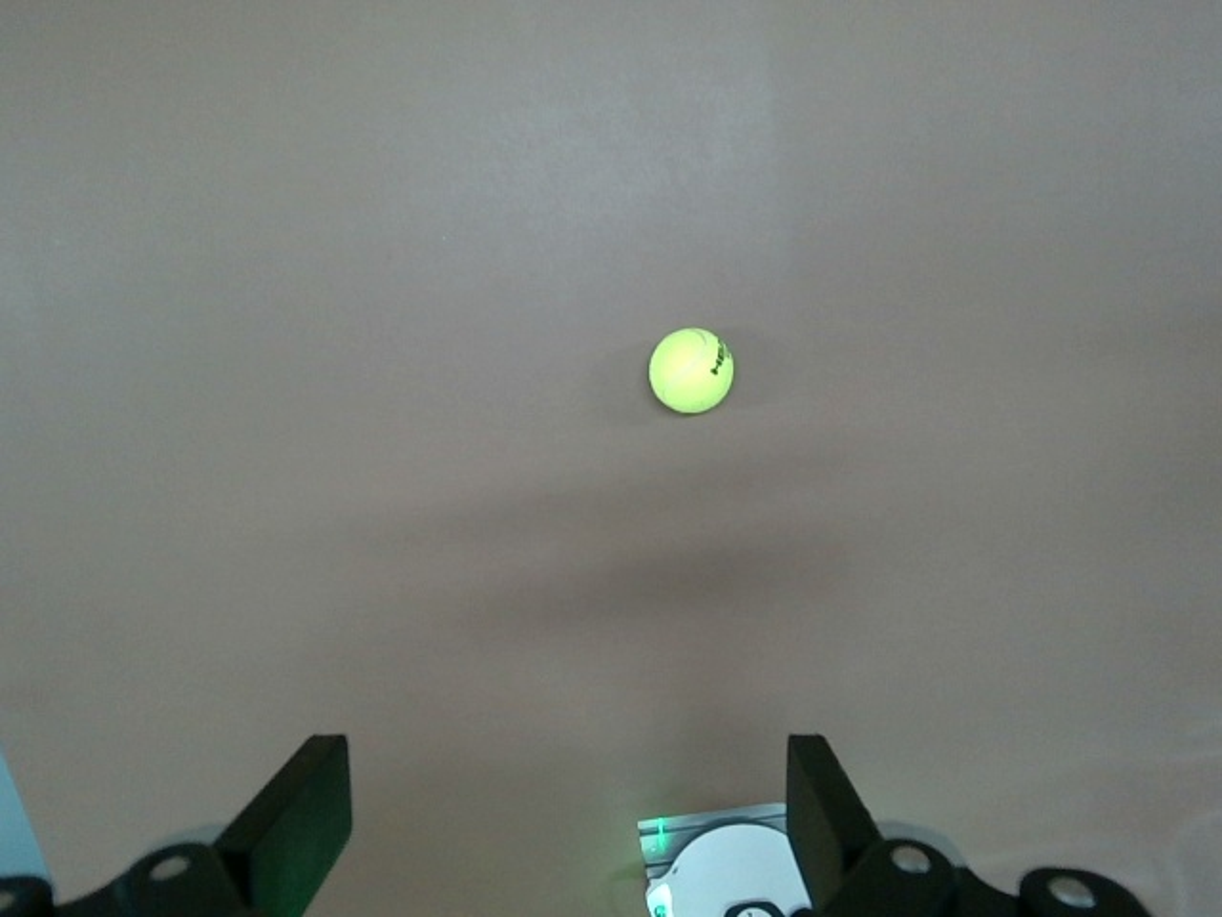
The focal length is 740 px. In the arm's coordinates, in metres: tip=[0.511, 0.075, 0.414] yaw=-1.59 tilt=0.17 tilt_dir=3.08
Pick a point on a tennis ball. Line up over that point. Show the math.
Tennis ball: at (676, 377)
Going straight down, the gripper lands at: (606, 404)
Gap right in the picture ≈ 0.055 m
Gap up in the picture ≈ 0.022 m
Picture right, in the arm's axes = (cos(yaw), sin(yaw)) = (cos(-1.59), sin(-1.59)) = (-0.019, -1.000)
Picture up, in the arm's axes = (-sin(yaw), cos(yaw)) = (1.000, -0.019)
Move = gap right · picture right + gap up · picture up = 0.055 · (-0.019, -1.000) + 0.022 · (1.000, -0.019) = (0.021, -0.055) m
Target = tip + move = (0.511, 0.075) + (0.021, -0.055) = (0.532, 0.020) m
Length of the move = √(0.021² + (-0.055)²) = 0.059 m
Lined up already (within 0.02 m)? 0.059 ≥ 0.02, so no
